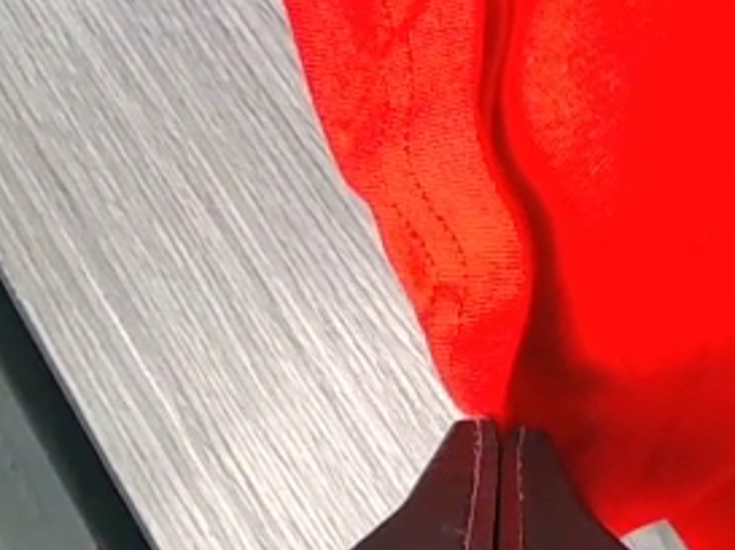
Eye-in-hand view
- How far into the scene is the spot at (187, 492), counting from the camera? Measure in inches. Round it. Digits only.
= 10
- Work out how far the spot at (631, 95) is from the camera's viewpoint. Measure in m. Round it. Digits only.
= 0.13
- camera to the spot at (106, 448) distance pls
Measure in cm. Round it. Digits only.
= 26
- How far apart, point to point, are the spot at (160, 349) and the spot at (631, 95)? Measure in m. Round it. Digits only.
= 0.14
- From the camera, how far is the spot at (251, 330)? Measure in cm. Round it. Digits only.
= 22
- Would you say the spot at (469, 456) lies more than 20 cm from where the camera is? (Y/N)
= N
